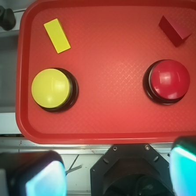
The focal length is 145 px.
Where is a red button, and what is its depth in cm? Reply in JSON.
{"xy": [167, 82], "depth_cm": 25.4}
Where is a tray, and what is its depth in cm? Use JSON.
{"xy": [118, 122], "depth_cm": 28.3}
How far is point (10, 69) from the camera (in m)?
0.305
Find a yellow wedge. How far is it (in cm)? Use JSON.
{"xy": [56, 35], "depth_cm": 28.6}
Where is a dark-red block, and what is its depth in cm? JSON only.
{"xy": [173, 31], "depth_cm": 27.4}
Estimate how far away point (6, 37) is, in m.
0.309
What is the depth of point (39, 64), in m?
0.290
